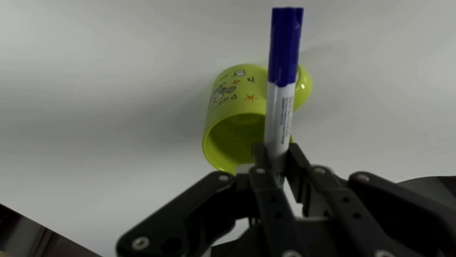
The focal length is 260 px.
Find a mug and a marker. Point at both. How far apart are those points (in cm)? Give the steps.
Mug: pixel (236, 106), depth ≈ 22.7 cm
Marker: pixel (287, 16), depth ≈ 12.0 cm
Offset across the image ≈ 3.8 cm
Depth offset = 22.7 − 12.0 = 10.7 cm
Total distance = √(offset across the image² + depth offset²) = √(3.8² + 10.7²) = 11.4 cm
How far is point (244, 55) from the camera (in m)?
0.288
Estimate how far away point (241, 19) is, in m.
0.265
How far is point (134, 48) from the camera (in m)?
0.287
